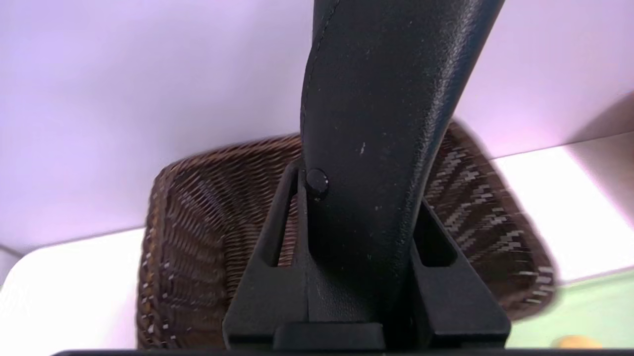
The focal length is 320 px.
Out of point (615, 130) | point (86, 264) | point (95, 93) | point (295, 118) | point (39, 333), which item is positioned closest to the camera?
point (95, 93)

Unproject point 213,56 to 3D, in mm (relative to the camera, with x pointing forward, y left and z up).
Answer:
(235, 74, 88)

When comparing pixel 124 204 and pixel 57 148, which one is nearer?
pixel 57 148

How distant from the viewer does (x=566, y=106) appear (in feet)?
1.144

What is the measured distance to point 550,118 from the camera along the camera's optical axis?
361 millimetres

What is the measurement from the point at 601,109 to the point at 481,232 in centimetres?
24.1

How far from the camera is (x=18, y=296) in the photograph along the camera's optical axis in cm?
34.9

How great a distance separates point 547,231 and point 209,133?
36.1 centimetres

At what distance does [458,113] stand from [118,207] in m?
0.381

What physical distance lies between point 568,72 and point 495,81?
7.8 cm

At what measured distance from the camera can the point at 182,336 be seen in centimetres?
23.6

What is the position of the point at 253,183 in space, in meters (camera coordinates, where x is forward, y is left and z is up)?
(0.328, 0.062, -0.008)

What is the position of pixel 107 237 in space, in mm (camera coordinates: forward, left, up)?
(384, 250, -75)

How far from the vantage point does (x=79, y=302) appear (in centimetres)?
33.8

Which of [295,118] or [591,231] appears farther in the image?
[591,231]

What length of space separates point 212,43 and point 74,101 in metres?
0.118

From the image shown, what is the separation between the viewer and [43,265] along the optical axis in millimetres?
369

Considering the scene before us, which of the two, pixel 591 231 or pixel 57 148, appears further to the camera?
pixel 591 231

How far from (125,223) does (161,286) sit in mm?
173

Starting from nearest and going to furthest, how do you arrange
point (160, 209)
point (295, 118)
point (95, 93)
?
1. point (95, 93)
2. point (160, 209)
3. point (295, 118)

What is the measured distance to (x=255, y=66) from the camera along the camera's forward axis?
24.7cm

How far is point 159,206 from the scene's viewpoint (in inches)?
10.67

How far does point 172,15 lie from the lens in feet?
0.679
